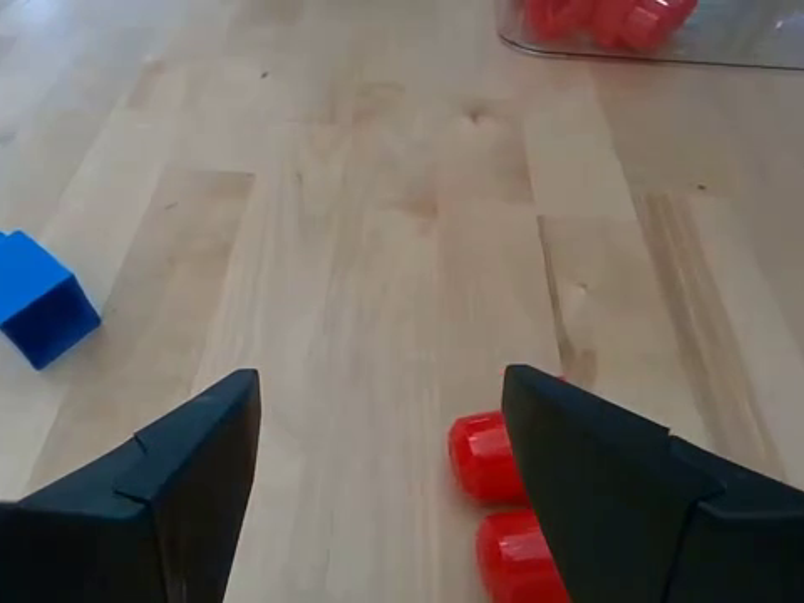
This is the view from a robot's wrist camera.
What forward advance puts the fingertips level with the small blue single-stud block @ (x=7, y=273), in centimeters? It's 10 cm.
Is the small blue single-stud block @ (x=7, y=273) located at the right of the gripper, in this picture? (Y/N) N.
